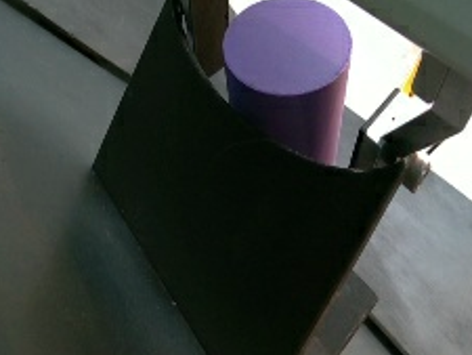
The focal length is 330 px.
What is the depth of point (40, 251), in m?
0.10
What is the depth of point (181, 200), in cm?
12.8
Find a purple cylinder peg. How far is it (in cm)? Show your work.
Position in the image: (286, 59)
Opposite edges: (226, 68), (345, 84)
Size in the image = √((345 - 226)² + (84 - 68)²) = 120 px
Real size ≈ 4.3 cm
Depth = focal length · real size / size in the image = 330 · 4.3 / 120 = 11.8 cm
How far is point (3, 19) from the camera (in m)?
0.24
